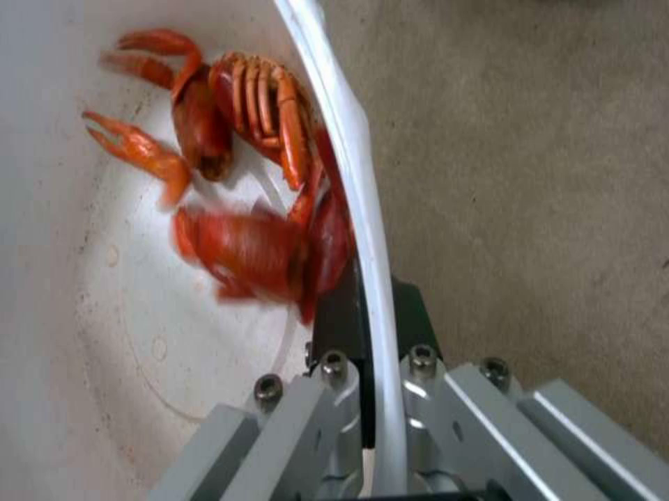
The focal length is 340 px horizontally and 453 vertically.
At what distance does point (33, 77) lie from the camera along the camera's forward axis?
0.580 feet

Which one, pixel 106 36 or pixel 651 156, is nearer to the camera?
pixel 106 36

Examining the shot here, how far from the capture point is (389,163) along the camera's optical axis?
81.6 cm

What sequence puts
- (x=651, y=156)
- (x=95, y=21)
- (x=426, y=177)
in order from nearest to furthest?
(x=95, y=21) → (x=651, y=156) → (x=426, y=177)

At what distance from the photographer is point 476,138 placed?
677 millimetres

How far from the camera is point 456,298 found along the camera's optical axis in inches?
28.48

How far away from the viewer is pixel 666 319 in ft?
1.774

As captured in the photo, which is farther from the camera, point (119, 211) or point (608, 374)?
point (608, 374)

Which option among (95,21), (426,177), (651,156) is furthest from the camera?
(426,177)

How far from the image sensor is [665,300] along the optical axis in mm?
540

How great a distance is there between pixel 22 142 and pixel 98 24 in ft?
0.211

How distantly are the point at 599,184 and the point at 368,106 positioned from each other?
47.7cm

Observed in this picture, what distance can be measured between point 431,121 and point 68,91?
2.213 feet

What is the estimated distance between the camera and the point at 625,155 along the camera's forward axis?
551mm

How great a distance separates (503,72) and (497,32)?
59 mm

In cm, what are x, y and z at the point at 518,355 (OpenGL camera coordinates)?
(36.0, -15.5, -66.3)

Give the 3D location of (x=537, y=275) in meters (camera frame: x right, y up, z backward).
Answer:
(0.381, -0.035, -0.633)

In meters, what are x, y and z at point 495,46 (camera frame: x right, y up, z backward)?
(0.308, 0.292, -0.644)

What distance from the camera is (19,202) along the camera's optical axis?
0.188m

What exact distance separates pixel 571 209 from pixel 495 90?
0.215 m

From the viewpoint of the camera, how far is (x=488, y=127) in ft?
2.169

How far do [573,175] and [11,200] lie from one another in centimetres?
72.8
